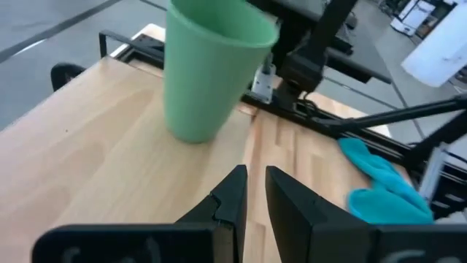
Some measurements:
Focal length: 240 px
To center on the cup at pixel (x=208, y=73), the arm must translate left.
The fingertips would come level with the cup at pixel (x=208, y=73) after a forward move of 77 mm.
Per the wrist feed, pointing the jaws at the cup at pixel (x=208, y=73) needs a move up.
